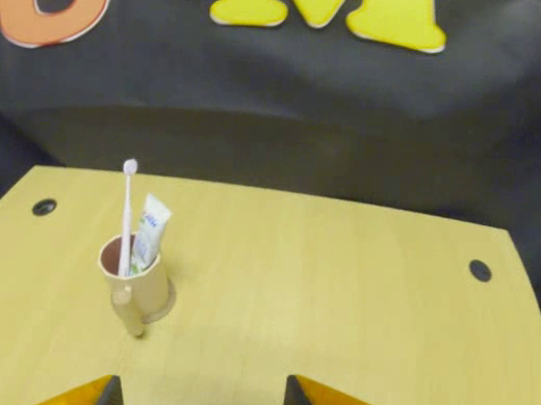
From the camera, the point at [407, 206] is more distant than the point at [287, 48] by 17.5 cm.
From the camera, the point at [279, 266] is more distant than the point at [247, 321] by 9.5 cm.
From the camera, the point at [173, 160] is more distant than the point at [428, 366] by 23.9 cm.
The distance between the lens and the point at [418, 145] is 55.3 cm.
